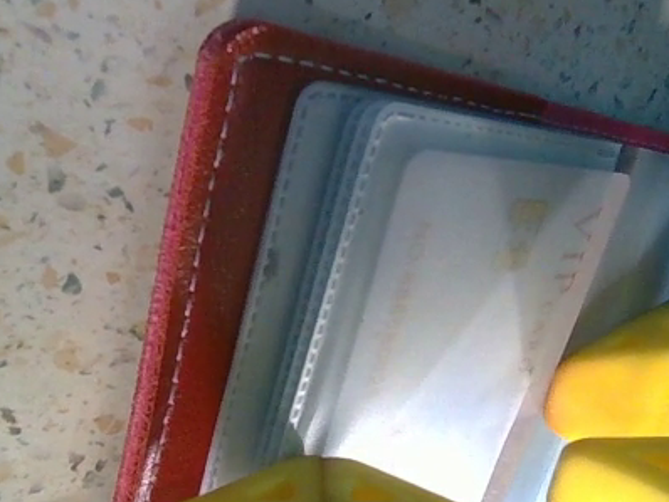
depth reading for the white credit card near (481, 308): 101 millimetres
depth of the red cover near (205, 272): 74 millimetres
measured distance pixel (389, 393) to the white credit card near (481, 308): 20 millimetres
